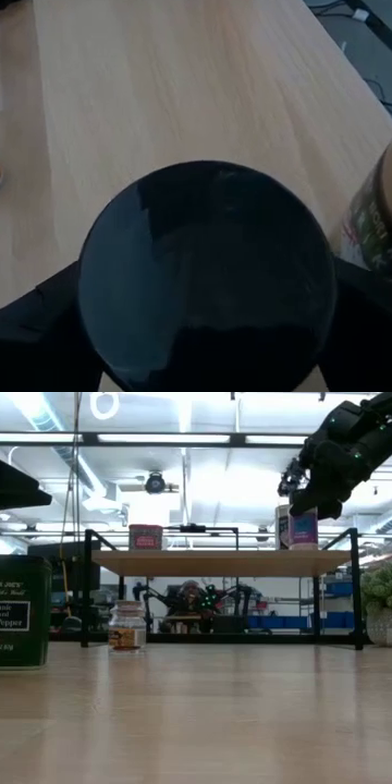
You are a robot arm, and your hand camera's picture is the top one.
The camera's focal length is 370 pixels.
Question: What's the distance from my viewpoint to the dark lid at pixel [207, 277] (centimeters)? No need to be exact.
Answer: 7 cm

